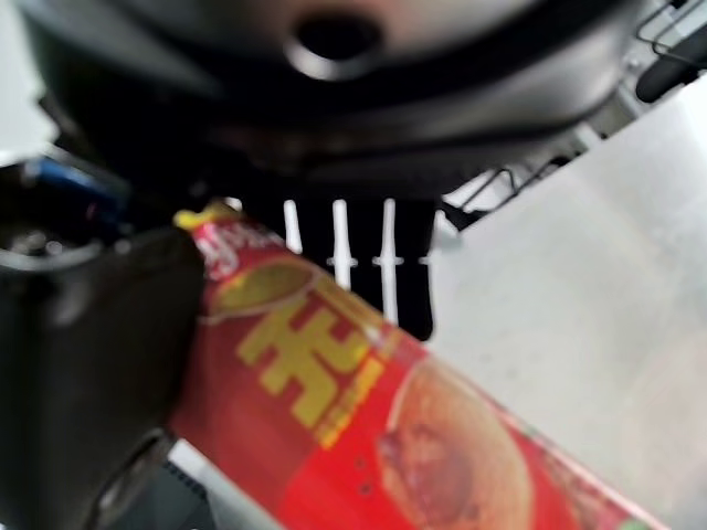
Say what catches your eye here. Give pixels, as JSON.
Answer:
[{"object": "red can", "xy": [363, 441]}]

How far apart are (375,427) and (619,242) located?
0.284 metres

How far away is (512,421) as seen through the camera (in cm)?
9.5

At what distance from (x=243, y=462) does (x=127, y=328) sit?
4.3 cm

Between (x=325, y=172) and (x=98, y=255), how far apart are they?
44mm

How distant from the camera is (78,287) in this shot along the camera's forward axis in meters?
0.059

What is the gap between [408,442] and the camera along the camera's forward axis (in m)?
0.086

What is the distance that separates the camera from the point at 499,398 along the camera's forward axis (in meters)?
0.242

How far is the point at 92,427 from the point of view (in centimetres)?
7.0

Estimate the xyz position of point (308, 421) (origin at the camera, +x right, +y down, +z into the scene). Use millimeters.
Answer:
(-11, 35, 82)

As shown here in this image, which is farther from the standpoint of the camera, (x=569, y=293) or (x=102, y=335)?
(x=569, y=293)

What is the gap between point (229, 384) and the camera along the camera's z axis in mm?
82

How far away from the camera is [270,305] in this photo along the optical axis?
0.284 feet

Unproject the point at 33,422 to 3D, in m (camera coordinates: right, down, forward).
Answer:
(-0.060, 0.027, 0.062)

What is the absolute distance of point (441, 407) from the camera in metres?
0.090

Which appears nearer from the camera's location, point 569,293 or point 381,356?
point 381,356

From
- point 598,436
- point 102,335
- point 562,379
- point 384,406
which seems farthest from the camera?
point 562,379

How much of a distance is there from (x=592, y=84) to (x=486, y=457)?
0.278 feet
